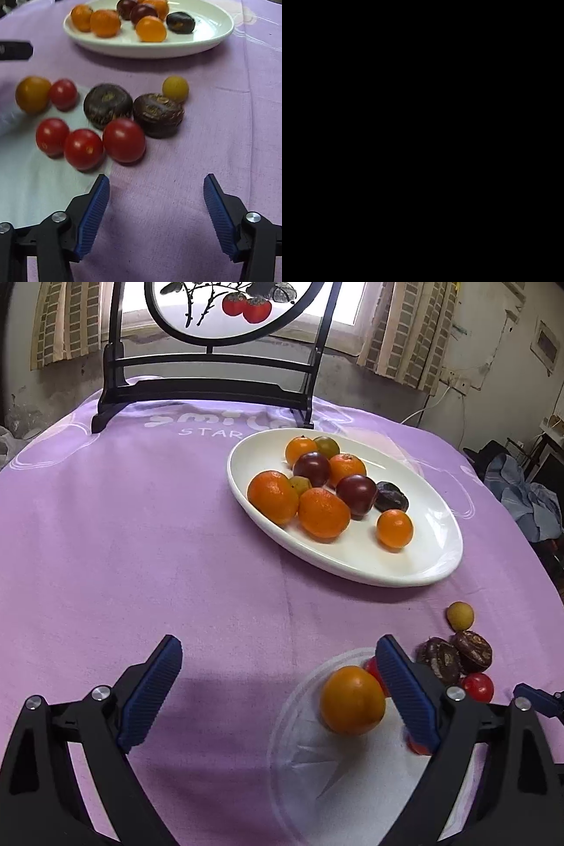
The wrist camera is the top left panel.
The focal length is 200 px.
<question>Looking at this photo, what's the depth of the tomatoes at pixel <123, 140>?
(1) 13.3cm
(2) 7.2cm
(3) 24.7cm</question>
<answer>(1) 13.3cm</answer>
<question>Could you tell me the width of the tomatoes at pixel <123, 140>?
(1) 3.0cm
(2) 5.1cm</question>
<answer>(1) 3.0cm</answer>
